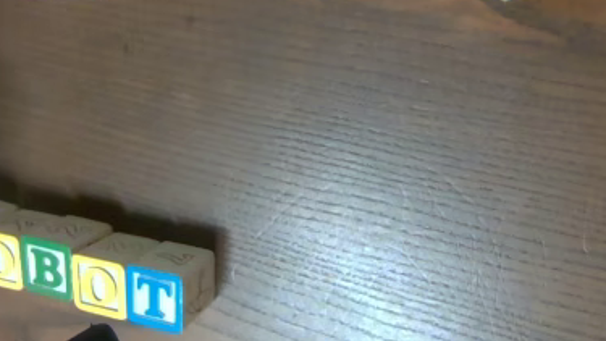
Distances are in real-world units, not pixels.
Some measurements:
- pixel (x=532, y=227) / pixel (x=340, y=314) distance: 10.1 cm.
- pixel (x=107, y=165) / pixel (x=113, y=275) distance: 5.8 cm.
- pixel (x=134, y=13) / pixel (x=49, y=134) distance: 8.4 cm.
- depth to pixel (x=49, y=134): 29.1 cm.
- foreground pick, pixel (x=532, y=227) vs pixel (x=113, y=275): Pixel (x=532, y=227).
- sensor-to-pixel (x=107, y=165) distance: 28.2 cm.
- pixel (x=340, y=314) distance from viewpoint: 25.6 cm.
